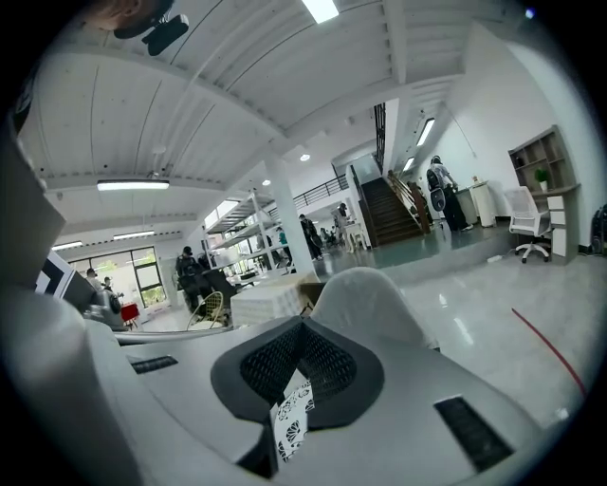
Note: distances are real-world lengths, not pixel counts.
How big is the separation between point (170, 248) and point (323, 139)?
334.80 inches

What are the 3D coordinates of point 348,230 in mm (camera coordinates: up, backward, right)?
(320, -3582, 1142)

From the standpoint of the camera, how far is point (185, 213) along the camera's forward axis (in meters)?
3.474

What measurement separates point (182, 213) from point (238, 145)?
290.4cm

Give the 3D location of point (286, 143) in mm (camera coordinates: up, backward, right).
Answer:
(1640, -2095, -285)

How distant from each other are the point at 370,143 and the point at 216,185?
720.0 cm

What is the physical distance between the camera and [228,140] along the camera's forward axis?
5.857 feet

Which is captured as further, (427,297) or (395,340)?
(427,297)

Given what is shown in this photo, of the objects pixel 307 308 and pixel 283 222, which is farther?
pixel 283 222

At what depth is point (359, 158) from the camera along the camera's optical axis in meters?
6.984

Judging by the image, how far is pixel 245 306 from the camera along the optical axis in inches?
41.21

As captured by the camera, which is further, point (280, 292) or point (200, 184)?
point (200, 184)

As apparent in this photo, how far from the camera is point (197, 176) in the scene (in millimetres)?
2284

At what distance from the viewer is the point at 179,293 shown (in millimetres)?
2032

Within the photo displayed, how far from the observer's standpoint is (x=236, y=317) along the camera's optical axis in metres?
1.114

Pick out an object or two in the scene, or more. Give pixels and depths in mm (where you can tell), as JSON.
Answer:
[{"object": "cushion", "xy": [292, 418]}, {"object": "chair", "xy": [365, 298], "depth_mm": 458}]

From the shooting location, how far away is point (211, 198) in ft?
10.847

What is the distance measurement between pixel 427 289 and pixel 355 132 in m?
7.518
